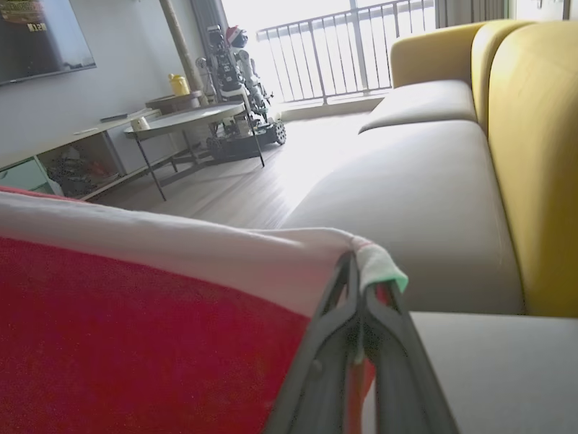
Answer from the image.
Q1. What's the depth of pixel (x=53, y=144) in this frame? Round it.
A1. 243 centimetres

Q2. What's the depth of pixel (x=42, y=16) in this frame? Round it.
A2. 266 centimetres

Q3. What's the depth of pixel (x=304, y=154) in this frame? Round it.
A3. 289 centimetres

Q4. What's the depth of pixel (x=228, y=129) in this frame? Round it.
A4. 337 centimetres

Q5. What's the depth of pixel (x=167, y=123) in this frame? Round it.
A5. 252 centimetres

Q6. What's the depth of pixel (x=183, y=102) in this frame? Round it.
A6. 322 centimetres

